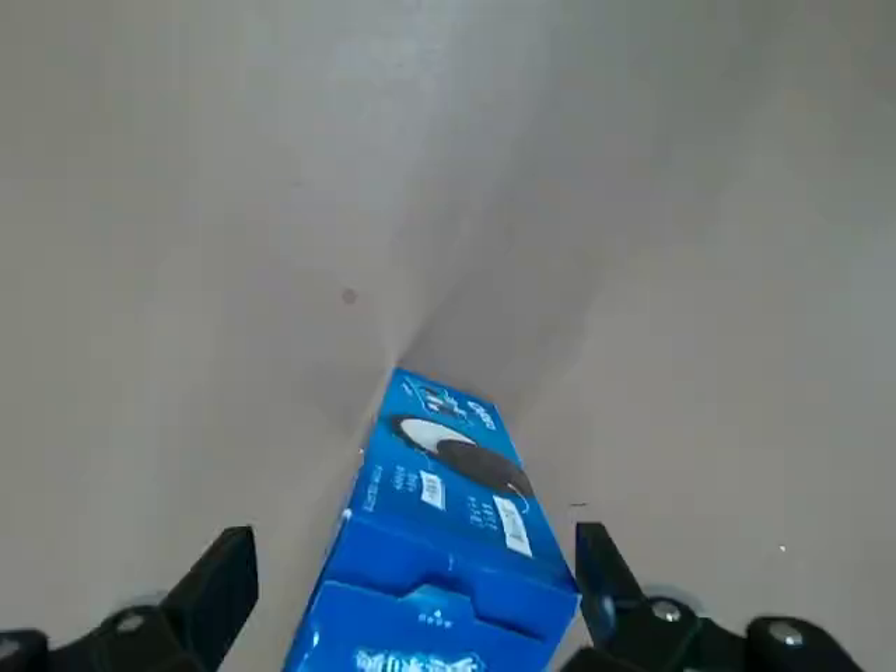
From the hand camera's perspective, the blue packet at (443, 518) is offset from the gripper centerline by 1.0 cm up.
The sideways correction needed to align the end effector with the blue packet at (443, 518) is 0.7 cm right.
